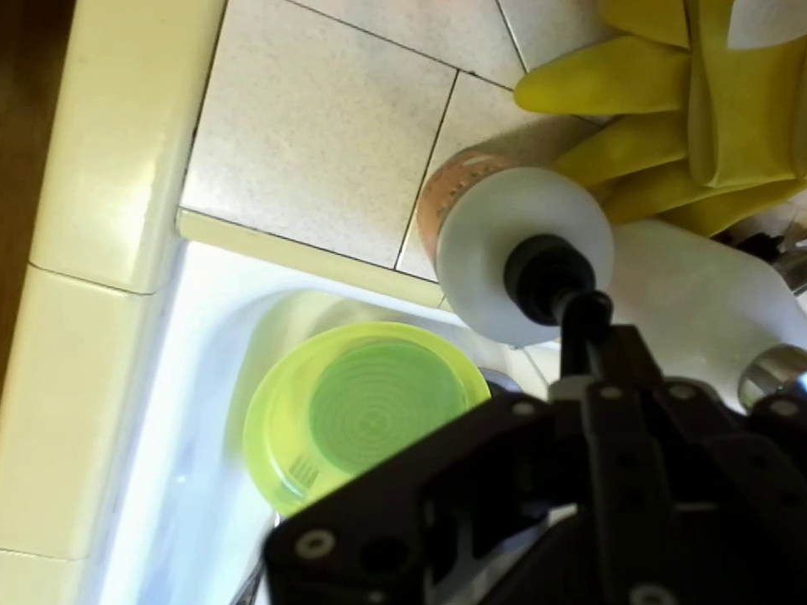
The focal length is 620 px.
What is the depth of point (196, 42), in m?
0.275
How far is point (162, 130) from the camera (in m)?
0.282
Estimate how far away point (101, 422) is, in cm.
31.4
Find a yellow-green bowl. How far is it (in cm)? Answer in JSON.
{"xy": [372, 385], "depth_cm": 47.2}
